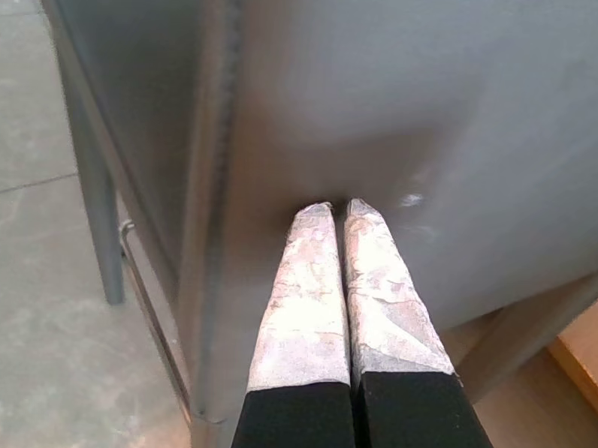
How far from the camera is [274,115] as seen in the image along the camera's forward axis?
0.12m

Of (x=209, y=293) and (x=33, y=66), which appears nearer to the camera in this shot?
(x=209, y=293)

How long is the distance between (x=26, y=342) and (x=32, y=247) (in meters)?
0.19

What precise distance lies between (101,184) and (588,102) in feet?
1.86

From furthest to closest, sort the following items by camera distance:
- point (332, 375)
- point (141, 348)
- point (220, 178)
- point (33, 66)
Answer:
point (33, 66), point (141, 348), point (220, 178), point (332, 375)

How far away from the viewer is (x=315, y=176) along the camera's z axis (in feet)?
0.43

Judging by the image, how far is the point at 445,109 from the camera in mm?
136

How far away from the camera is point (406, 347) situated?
0.290 ft

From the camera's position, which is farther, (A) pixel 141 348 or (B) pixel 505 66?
(A) pixel 141 348

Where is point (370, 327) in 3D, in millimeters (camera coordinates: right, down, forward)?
(14, 20, 93)

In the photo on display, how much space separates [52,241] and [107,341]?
0.23 meters

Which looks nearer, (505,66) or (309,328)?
(309,328)

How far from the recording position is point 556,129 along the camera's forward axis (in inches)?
6.59

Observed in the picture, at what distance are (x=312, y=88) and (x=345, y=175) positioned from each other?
0.03 meters

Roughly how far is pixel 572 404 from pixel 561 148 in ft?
2.68

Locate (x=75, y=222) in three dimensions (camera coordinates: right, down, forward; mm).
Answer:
(-414, -2, 897)

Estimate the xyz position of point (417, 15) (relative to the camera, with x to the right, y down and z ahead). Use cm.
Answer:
(2.5, -4.4, 10.5)

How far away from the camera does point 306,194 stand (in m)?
0.14

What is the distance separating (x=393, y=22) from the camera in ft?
0.34

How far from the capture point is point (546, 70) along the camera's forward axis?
142mm

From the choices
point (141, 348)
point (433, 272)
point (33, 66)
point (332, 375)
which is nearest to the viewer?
point (332, 375)

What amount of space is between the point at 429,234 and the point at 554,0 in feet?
0.28

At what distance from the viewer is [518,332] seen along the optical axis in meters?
0.49
